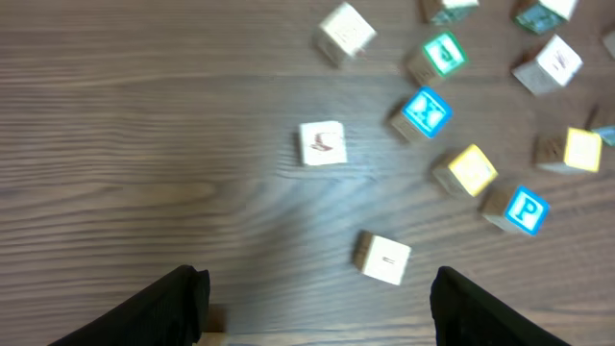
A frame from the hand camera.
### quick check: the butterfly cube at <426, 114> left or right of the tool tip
Right for the butterfly cube at <426, 114>.

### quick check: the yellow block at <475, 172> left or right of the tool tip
Right for the yellow block at <475, 172>.

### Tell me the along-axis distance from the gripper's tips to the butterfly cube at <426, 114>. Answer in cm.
Something like 16.8 cm.

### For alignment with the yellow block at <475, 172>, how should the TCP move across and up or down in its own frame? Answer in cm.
Go 13.2 cm right and 3.5 cm down.

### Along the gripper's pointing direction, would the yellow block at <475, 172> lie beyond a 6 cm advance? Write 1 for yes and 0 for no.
1

